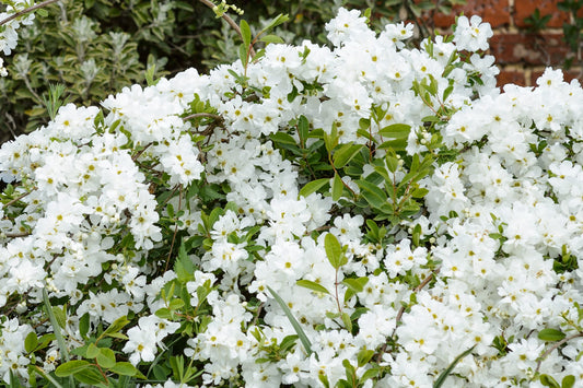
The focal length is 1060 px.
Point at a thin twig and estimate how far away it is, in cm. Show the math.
Location: (403, 309)
Edge pixels: (376, 359), (438, 268)
Span in pixels = √((438 - 376)² + (359 - 268)²) = 110 px
Real span ≈ 10.7 cm
Depth = focal length · real span / span in pixels = 1060 · 10.7 / 110 = 103.1 cm
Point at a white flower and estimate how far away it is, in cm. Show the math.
Location: (471, 34)
Edge pixels: (455, 30), (491, 36)
Span in pixels = √((491 - 455)² + (36 - 30)²) = 36 px
Real span ≈ 4.2 cm
Depth = focal length · real span / span in pixels = 1060 · 4.2 / 36 = 123.7 cm
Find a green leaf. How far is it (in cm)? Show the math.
Location: (55, 326)
Edge pixels: (43, 289), (68, 360)
Span in pixels = √((68 - 43)² + (360 - 289)²) = 75 px
Real span ≈ 7.1 cm
Depth = focal length · real span / span in pixels = 1060 · 7.1 / 75 = 100.3 cm
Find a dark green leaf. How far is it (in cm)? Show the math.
Location: (292, 321)
Edge pixels: (268, 285), (316, 357)
Span in pixels = √((316 - 268)² + (357 - 285)²) = 87 px
Real span ≈ 8.0 cm
Depth = focal length · real span / span in pixels = 1060 · 8.0 / 87 = 97.5 cm
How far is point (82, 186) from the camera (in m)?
1.041
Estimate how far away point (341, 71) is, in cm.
109.8
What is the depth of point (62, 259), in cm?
103.8
